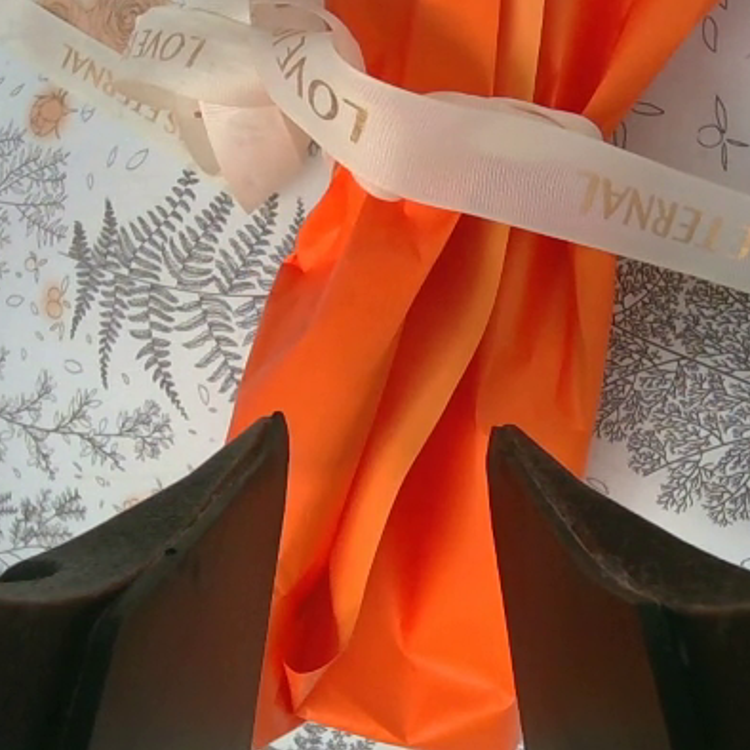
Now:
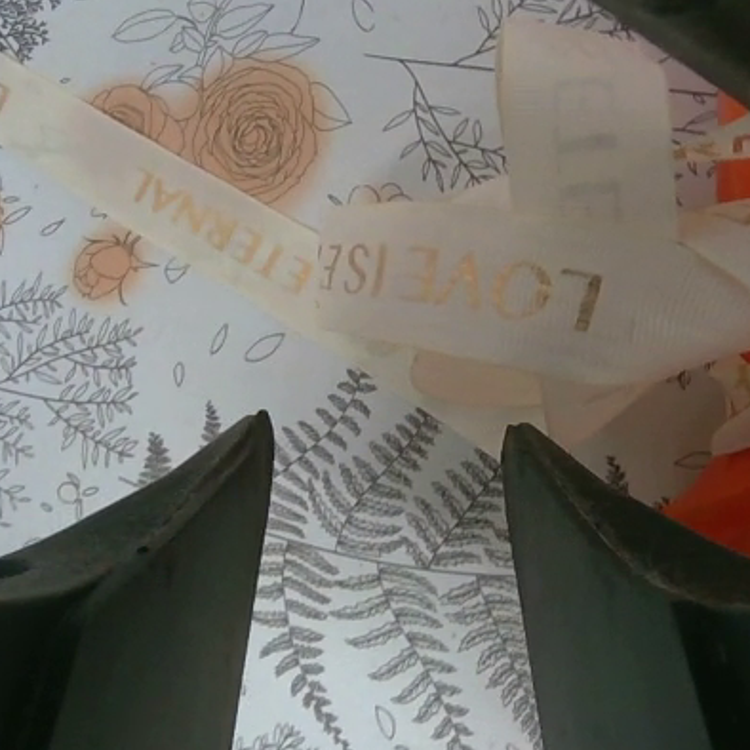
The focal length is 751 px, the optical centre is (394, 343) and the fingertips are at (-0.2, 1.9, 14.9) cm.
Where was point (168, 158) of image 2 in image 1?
[82, 37]
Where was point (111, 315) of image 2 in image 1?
[51, 145]
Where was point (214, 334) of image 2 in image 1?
[109, 153]
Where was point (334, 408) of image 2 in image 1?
[175, 195]
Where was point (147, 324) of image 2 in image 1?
[72, 150]
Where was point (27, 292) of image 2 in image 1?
[4, 134]
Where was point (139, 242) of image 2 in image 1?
[67, 95]
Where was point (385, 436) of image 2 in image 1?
[203, 211]
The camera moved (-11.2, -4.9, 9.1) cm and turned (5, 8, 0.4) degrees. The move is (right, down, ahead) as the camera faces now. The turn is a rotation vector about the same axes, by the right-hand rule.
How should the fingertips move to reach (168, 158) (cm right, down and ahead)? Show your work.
Same point in image 1: (82, 37)
Lens distortion: small
With the camera's turn undone = (82, 37) rotated by (-5, -8, -0.4) degrees = (-39, 95)
Parallax in x = -39 - 168 = -207 px
Pixels from centre = -39 - 394 = -433 px
Depth = (focal length * move right - pixels from centre * move ahead) / parallax = (751 * (-11.2) - (-433) * 9.1) / (-207) = (-8411.2 - (-3940.3)) / (-207) = -4470.9 / (-207) = 21.6 cm
Right of the camera = (x - centre x) * depth / focal length = (168 - 394) * 21.6 / 751 = -6.5 cm
Down from the camera = (y - centre y) * depth / focal length = (158 - 343) * 21.6 / 751 = -5.3 cm
From the fingertips = (right, down, depth) - fingertips = (-6.5, -5.3, 21.6) - (-0.2, 1.9, 14.9) = (-6.3, -7.2, 6.7) cm
If I closed now, would that point be between the fingertips? no
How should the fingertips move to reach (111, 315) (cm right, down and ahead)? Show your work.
Same point in image 1: (51, 145)
Lens distortion: small
With the camera's turn undone = (51, 145) rotated by (-5, -8, -0.4) degrees = (-78, 204)
Parallax in x = -78 - 111 = -189 px
Pixels from centre = -78 - 394 = -472 px
Depth = (focal length * move right - pixels from centre * move ahead) / parallax = (751 * (-11.2) - (-472) * 9.1) / (-189) = (-8411.2 - (-4295.2)) / (-189) = -4116 / (-189) = 21.8 cm
Right of the camera = (x - centre x) * depth / focal length = (111 - 394) * 21.8 / 751 = -8.2 cm
Down from the camera = (y - centre y) * depth / focal length = (315 - 343) * 21.8 / 751 = -0.8 cm
From the fingertips = (right, down, depth) - fingertips = (-8.2, -0.8, 21.8) - (-0.2, 1.9, 14.9) = (-8.0, -2.7, 6.9) cm
If I closed now, would that point be between the fingertips? no
